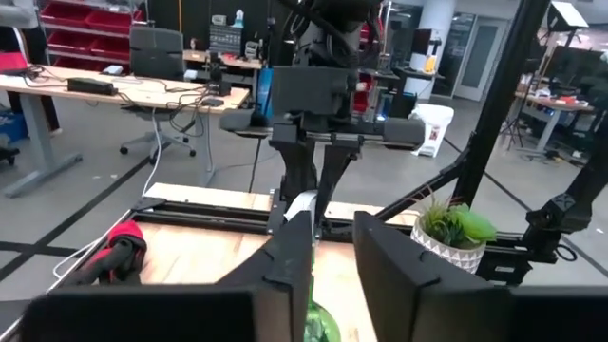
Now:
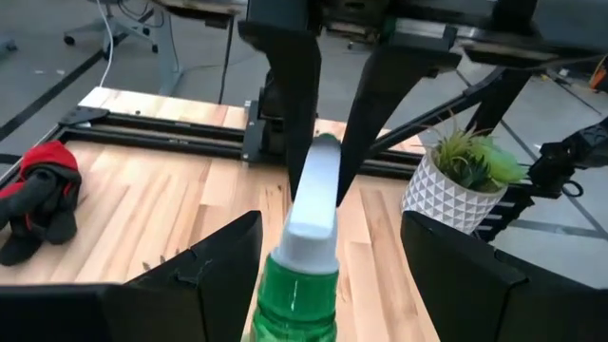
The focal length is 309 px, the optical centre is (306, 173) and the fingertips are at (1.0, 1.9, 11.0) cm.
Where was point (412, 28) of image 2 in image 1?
[342, 137]
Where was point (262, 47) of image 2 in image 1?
[278, 149]
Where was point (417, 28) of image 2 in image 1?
[345, 137]
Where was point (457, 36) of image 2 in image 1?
[365, 139]
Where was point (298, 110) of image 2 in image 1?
[305, 188]
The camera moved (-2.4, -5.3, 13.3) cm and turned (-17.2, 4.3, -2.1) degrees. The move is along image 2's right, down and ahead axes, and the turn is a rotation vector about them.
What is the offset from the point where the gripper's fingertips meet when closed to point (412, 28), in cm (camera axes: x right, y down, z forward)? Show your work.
In image 1: (342, 137)
Lens distortion: small
Corrected for the turn = (342, 137) rotated by (17.2, -4.3, 2.1) degrees = (324, 38)
Parallax in x = 324 − 412 = -88 px
Pixels from centre = 324 − 306 = 18 px
Depth = (focal length × move right − pixels from centre × move ahead) / parallax = (309 × (-2.4) − 18 × 13.3) / (-88) = (-741.6 − 239.4) / (-88) = -981 / (-88) = 11.1 cm
Right of the camera = (x − centre x) × depth / focal length = (412 − 306) × 11.1 / 309 = 3.8 cm
Down from the camera = (y − centre y) × depth / focal length = (28 − 173) × 11.1 / 309 = -5.2 cm
Offset = (right, down, depth) − fingertips = (3.8, -5.2, 11.1) − (1.0, 1.9, 11.0) = (2.8, -7.1, 0.1) cm
Between the fingers? no
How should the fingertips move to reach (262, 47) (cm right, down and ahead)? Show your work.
In image 1: (278, 149)
Lens distortion: small
Corrected for the turn = (278, 149) rotated by (17.2, -4.3, 2.1) degrees = (254, 48)
Parallax in x = 254 − 262 = -8 px, too small to triangulate
Depth ≈ 11.6 cm
Right of the camera = (x − centre x) × depth / focal length = (262 − 306) × 11.6 / 309 = -1.7 cm
Down from the camera = (y − centre y) × depth / focal length = (47 − 173) × 11.6 / 309 = -4.7 cm
Offset = (right, down, depth) − fingertips = (-1.7, -4.7, 11.6) − (1.0, 1.9, 11.0) = (-2.7, -6.6, 0.6) cm
Between the fingers? no
